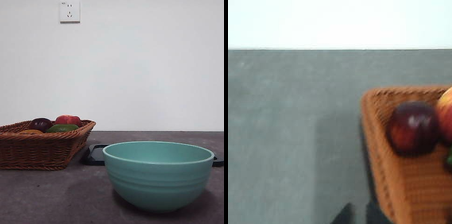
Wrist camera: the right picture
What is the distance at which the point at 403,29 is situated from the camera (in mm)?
741

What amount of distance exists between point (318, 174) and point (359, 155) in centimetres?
5.9

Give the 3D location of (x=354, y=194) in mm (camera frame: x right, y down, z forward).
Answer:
(16, 90, 388)

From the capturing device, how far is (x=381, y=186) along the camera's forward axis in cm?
31.3

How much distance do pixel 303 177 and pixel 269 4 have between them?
0.41 m

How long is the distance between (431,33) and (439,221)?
499 millimetres

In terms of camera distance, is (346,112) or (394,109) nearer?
(394,109)

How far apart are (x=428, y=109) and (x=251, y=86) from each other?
12.55 inches

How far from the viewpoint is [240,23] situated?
28.24 inches

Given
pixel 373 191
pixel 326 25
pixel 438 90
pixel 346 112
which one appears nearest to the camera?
pixel 373 191

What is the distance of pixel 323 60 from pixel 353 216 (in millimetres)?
607

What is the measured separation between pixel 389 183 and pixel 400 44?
496 mm

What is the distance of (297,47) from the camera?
0.75m

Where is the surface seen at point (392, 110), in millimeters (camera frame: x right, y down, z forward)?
(68, -2, 467)

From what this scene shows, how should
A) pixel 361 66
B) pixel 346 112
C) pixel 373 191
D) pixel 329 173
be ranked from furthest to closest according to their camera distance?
1. pixel 361 66
2. pixel 346 112
3. pixel 329 173
4. pixel 373 191

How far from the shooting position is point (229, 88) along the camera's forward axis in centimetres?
60.3

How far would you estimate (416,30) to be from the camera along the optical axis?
0.74 m

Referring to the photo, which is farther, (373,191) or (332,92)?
(332,92)

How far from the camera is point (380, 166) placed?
34.0cm

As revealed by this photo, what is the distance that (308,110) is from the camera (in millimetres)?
542

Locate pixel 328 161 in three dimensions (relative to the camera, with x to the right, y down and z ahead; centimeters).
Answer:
(-1.4, 6.1, 43.8)

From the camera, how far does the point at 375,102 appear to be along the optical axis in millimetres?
455

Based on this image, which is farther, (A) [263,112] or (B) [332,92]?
(B) [332,92]
